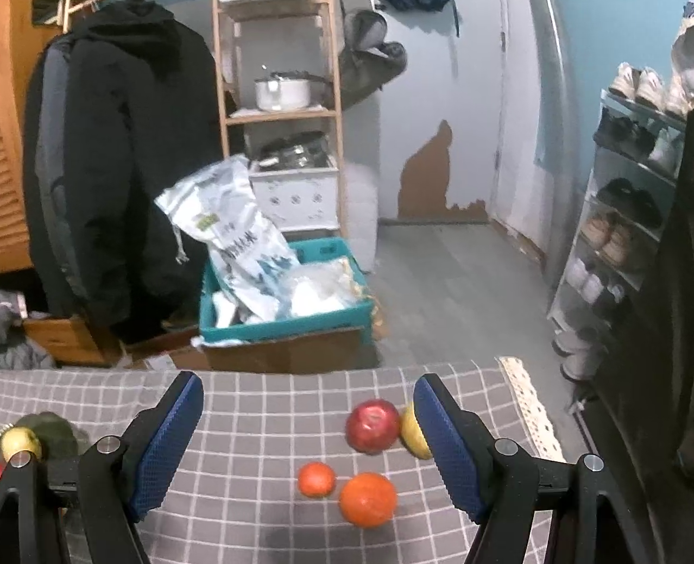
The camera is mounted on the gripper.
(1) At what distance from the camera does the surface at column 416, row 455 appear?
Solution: 0.390 m.
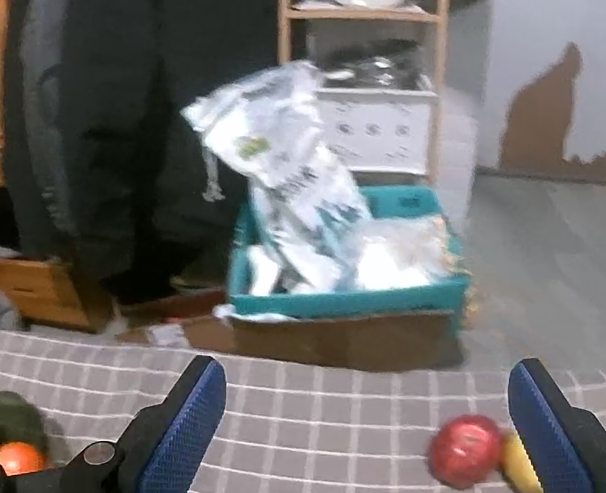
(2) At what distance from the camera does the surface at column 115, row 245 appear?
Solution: 0.714 m.
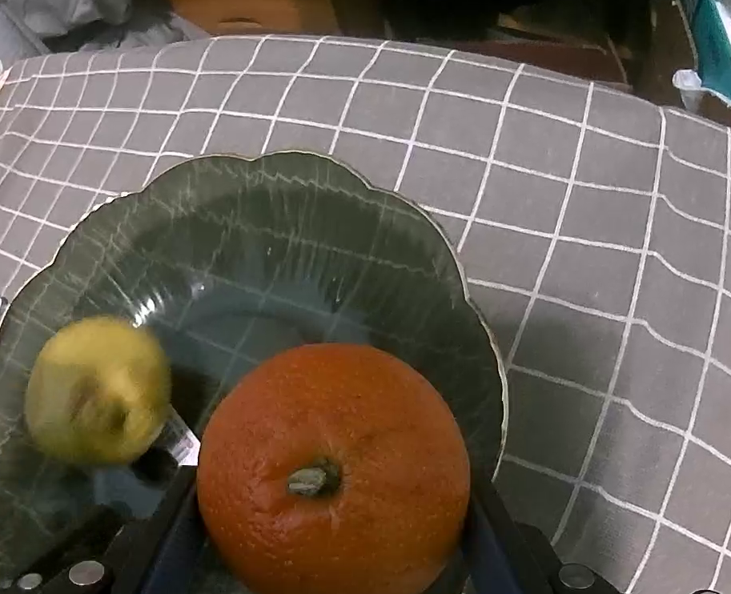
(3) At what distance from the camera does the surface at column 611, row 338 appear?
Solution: 0.169 m.
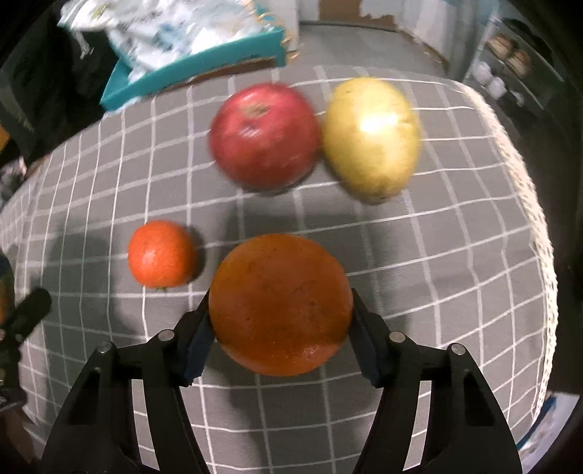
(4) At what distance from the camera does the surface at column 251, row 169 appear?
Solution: 0.117 m.
